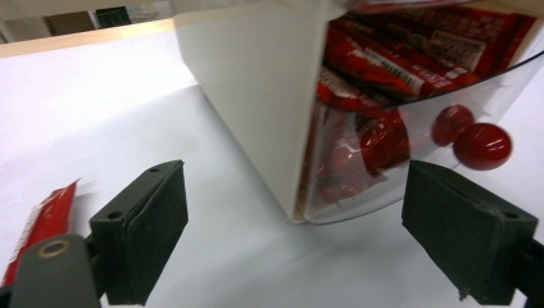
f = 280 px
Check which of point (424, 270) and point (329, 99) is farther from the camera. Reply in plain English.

It would be point (424, 270).

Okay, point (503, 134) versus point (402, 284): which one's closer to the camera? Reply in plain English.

Point (503, 134) is closest.

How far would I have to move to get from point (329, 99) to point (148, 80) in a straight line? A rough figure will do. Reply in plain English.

Roughly 19 cm.

